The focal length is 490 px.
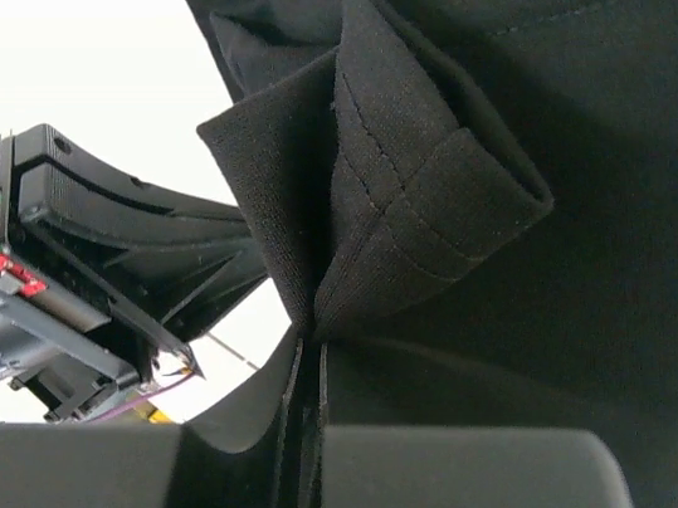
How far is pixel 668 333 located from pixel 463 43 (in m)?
0.098

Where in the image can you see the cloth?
(539,219)

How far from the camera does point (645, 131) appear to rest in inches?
4.65

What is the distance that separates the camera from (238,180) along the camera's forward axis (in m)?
0.128

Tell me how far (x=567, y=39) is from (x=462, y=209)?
0.050 m

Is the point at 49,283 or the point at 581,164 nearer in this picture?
the point at 581,164

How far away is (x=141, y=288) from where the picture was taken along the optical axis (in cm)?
20.4

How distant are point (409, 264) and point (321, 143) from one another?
0.041 metres

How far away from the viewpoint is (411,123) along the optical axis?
0.106 metres

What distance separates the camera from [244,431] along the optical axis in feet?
0.218

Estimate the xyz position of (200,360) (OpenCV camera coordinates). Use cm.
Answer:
(-15.9, 12.2, 56.0)

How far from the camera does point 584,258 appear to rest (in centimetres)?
13.5

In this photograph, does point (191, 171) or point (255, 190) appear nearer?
point (255, 190)

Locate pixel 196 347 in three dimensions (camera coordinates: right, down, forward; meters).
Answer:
(-0.156, 0.103, 0.534)

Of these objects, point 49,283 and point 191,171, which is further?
point 191,171

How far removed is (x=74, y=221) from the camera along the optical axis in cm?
16.1

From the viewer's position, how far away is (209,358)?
20.94 inches

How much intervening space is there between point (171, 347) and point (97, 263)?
5.8 cm
